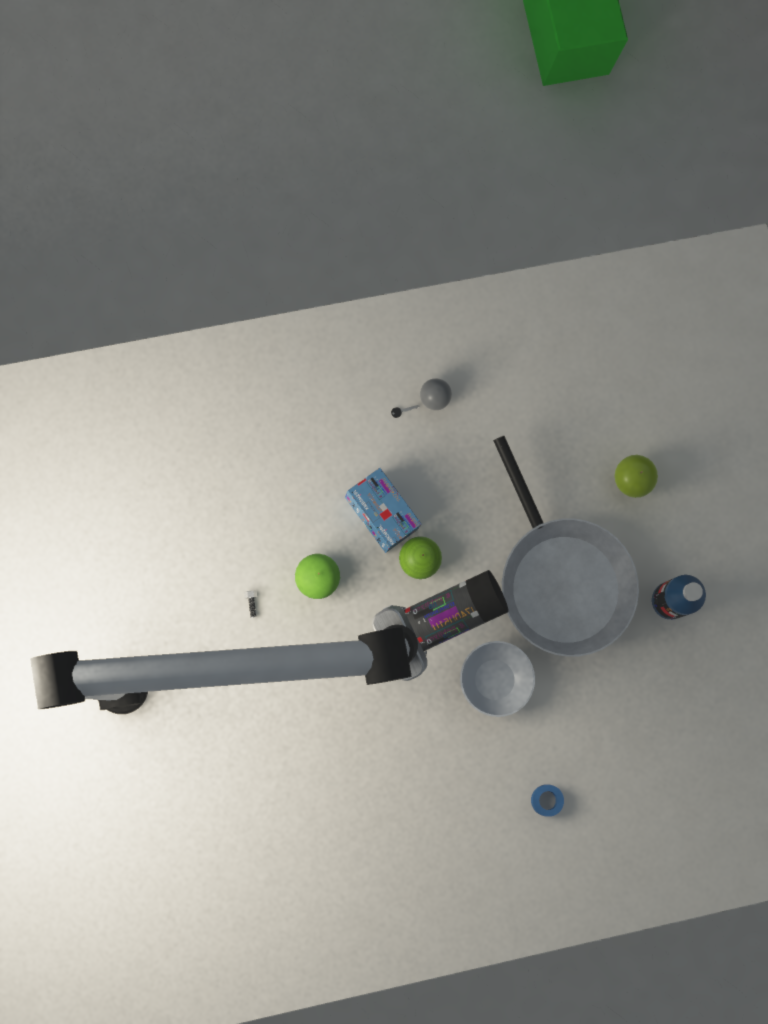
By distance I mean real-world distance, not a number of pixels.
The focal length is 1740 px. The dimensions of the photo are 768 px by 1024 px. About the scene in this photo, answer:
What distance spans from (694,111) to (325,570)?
1.653m

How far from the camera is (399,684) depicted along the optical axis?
9.845ft

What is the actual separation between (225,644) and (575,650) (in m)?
0.602

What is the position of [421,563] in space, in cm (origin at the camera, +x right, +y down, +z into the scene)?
(6.4, 8.8, 296.8)

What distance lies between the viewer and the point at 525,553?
304.6cm

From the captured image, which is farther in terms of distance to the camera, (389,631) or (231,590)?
(231,590)

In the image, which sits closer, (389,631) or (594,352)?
(389,631)

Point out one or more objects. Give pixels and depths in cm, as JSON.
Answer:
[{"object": "bowl", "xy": [497, 678], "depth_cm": 301.3}, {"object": "bottle", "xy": [678, 597], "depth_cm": 293.3}]

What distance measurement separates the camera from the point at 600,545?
305.3cm

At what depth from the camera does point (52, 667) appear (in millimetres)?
2449

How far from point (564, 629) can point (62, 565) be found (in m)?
0.873

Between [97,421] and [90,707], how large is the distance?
1.619 ft

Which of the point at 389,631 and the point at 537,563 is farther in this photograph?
the point at 537,563

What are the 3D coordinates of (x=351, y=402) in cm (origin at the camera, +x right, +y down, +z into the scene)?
(-5.7, -19.3, 306.7)

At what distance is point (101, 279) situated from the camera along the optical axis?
3800 mm

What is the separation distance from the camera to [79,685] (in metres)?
2.461

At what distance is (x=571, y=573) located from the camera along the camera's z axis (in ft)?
10.010

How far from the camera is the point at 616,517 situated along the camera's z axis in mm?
3077
